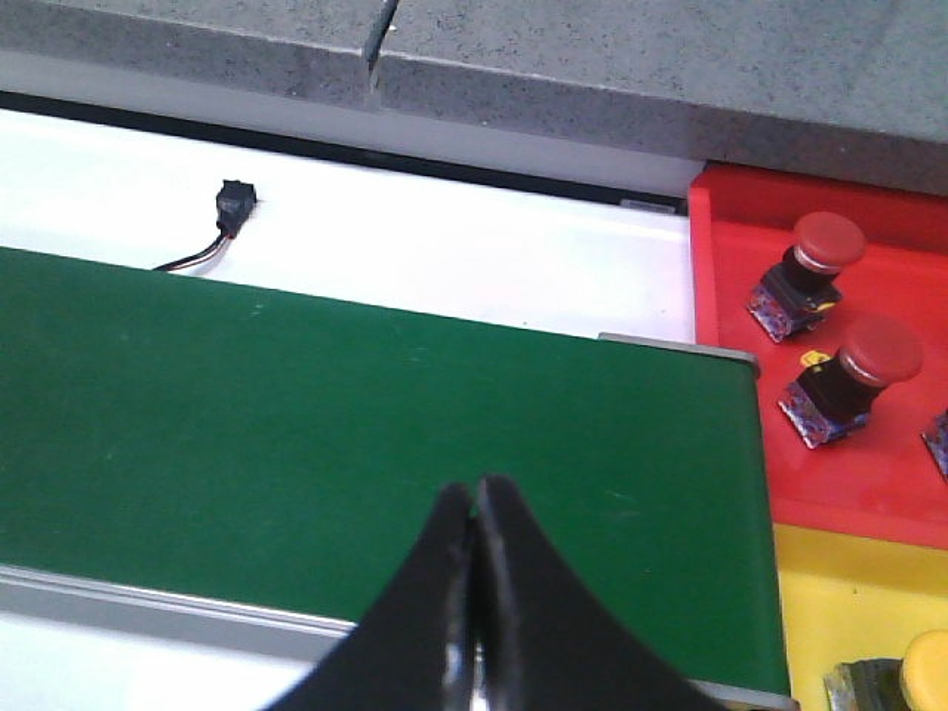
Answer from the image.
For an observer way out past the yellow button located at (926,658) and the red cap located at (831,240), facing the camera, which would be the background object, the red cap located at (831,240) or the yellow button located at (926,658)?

the yellow button

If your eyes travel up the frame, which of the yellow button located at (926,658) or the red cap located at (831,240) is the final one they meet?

the red cap

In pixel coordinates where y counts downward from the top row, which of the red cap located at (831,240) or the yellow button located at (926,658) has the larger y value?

the yellow button

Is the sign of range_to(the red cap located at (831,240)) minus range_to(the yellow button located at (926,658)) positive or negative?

positive

